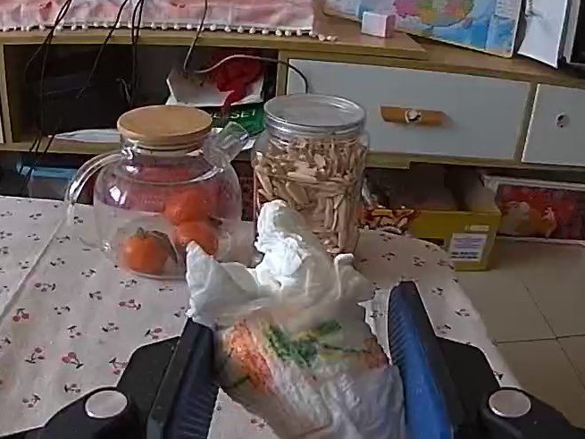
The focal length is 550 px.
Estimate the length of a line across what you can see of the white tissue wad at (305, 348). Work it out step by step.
True size ≈ 3.0 cm
Edges: (222, 386), (366, 321)
Apparent size = sqrt((366 - 222)^2 + (386 - 321)^2) = 158 px
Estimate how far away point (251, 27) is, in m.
0.960
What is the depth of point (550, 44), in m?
0.970
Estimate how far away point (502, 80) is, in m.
0.986
